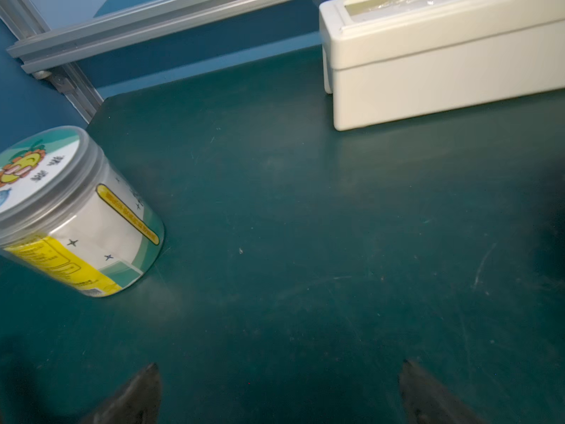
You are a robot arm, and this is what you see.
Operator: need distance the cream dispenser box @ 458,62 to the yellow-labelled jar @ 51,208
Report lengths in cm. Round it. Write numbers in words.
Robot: twenty-nine centimetres
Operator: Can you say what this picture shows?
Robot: A plastic jar with a colourful label and a pale box sit on a scuffed dark surface, with a metal frame and blue panels behind.
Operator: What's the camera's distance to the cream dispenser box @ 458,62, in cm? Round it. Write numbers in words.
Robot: nineteen centimetres
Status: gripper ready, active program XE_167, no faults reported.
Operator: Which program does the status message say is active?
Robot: XE_167
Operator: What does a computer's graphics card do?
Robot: It processes and produces the images that are shown on the screen.
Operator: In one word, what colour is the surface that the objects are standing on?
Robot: Green
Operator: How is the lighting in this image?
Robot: The lighting is fairly dim, but the main objects are still easy to see.
